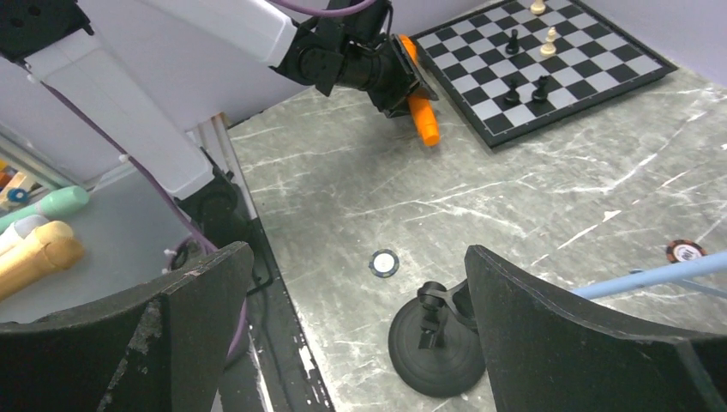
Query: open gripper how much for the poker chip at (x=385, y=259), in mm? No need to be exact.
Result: 39
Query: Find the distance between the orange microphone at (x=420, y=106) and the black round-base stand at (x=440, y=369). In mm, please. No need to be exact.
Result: 373
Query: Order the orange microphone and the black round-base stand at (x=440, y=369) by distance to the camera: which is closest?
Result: black round-base stand
